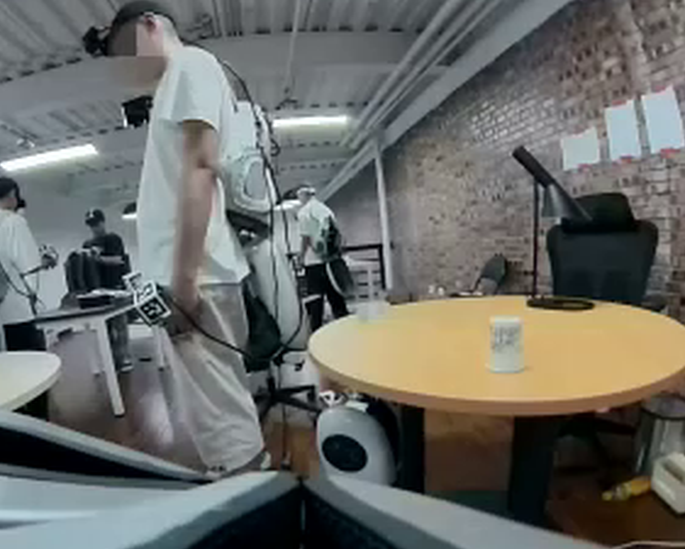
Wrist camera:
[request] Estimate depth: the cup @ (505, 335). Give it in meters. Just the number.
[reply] 0.649
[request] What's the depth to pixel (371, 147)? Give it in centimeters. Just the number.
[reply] 554.3
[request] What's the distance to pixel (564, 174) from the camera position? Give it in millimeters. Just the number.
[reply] 2319
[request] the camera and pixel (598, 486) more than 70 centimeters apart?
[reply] yes
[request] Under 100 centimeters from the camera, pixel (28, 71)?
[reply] no
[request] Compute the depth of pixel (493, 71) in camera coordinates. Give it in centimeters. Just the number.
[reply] 287.4
